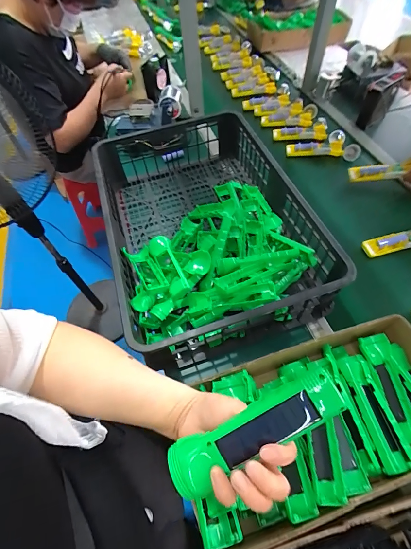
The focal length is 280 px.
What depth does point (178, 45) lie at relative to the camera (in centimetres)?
118.1

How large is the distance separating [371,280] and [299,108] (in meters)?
0.604

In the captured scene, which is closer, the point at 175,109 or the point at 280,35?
the point at 175,109

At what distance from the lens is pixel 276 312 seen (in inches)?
20.23

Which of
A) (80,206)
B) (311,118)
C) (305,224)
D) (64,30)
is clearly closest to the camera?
(305,224)

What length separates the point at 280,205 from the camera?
65.6 centimetres

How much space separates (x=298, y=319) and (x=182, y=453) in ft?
1.225

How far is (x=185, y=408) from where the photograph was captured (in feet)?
0.990

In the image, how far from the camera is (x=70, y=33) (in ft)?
3.390

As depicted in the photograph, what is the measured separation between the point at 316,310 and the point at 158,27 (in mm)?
1416

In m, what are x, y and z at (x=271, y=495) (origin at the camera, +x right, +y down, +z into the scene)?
(0.054, 0.181, 0.233)

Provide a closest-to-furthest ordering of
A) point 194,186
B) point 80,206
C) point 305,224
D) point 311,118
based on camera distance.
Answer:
point 305,224 → point 194,186 → point 311,118 → point 80,206

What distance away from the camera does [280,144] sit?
883mm

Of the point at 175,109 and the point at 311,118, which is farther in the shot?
the point at 311,118

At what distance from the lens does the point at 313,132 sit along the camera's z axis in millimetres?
854

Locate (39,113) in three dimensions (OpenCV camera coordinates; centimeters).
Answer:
(-52.2, -50.7, 89.5)

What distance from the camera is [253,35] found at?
110.7cm

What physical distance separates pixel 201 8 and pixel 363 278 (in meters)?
1.397

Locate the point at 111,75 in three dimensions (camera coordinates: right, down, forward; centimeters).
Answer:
(-31.8, -67.3, 96.2)

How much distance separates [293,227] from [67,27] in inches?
41.58

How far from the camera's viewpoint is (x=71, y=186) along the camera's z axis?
1.365m

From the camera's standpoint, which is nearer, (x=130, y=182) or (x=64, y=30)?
(x=130, y=182)

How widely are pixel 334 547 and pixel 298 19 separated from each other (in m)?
1.552
